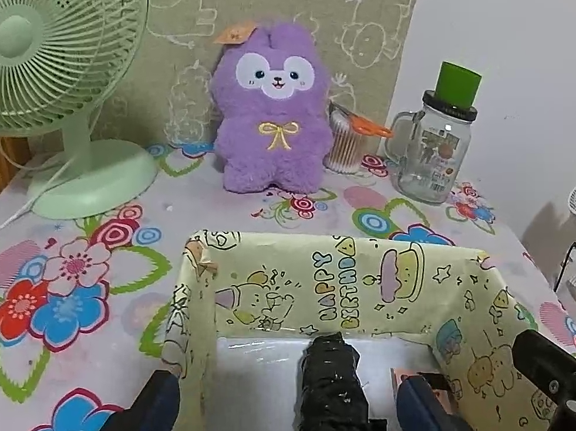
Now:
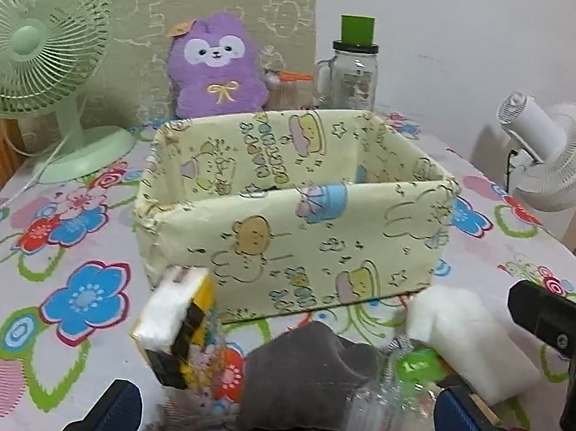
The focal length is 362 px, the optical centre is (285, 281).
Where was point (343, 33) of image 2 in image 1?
[440, 84]
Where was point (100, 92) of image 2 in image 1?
[122, 94]
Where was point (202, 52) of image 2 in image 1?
[260, 74]
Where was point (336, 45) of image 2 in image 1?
[426, 97]
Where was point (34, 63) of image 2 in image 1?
[25, 68]
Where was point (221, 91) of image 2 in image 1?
[277, 133]
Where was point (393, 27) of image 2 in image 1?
[486, 80]
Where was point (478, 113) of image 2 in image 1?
[546, 188]
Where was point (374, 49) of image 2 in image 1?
[471, 115]
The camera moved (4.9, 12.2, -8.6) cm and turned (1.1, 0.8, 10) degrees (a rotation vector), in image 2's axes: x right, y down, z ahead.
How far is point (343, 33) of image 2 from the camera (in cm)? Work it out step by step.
Same point in image 1: (440, 84)
Lens distortion: too large to triangulate
Depth ~ 44.9 cm
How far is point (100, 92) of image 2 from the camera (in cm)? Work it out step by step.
Same point in image 1: (122, 94)
Lens distortion: too large to triangulate
Depth ~ 50.8 cm
